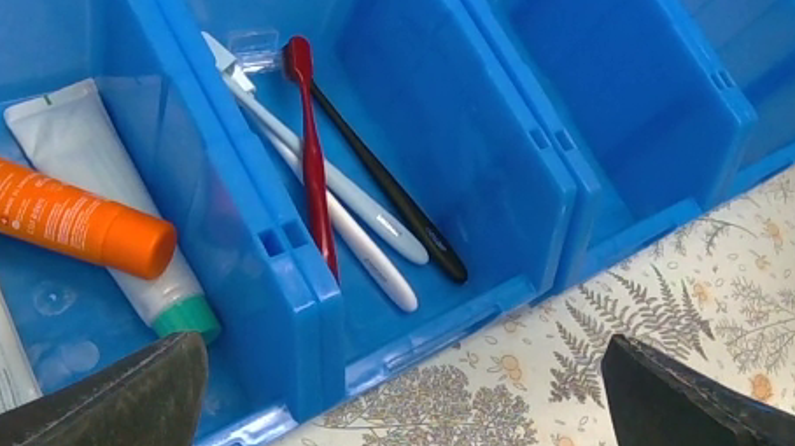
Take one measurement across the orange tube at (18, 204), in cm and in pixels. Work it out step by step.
True span ≈ 3.1 cm
Opposite edges: (9, 235), (29, 170)
Apparent span = √((29 - 9)² + (235 - 170)²) = 68 px
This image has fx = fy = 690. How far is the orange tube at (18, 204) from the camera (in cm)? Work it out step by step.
Depth = focal length × true span / apparent span = 690 × 3.1 / 68 = 31.5 cm
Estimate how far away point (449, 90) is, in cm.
37.7
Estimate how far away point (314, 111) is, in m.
0.430
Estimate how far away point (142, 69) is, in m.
0.300
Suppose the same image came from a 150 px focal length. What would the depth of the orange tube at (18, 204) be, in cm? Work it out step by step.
Depth = focal length × true span / apparent span = 150 × 3.1 / 68 = 6.8 cm
